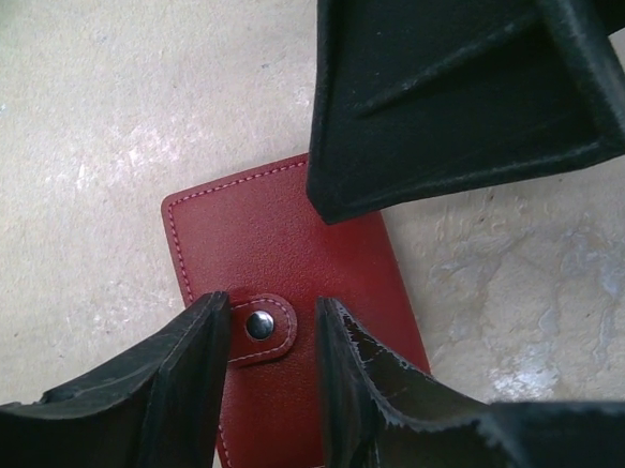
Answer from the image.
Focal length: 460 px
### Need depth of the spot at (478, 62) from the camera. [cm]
Approximately 8.4 centimeters.

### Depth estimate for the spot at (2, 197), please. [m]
Approximately 0.189 meters.

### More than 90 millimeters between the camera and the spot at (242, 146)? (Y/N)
Y.

